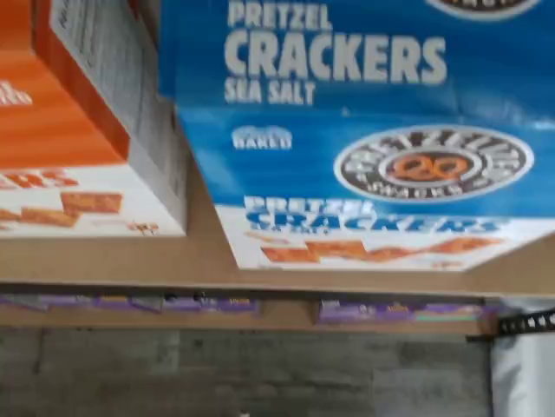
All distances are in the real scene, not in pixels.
Pixel 244,351 to pixel 490,320, how far?

46.5 cm.

Can you tell how far pixel 64,91 is from the camera?

14.9 cm.

How far off is pixel 468,167 from whoever took this picture?

16.0 cm.

Let me know the depth of pixel 266,400.

99.1 cm.

Is it more than 140 cm from the camera to pixel 490,320? (yes/no)

No.

How far apart, point to point, are pixel 323,402 and pixel 184,264?

74.5 cm.

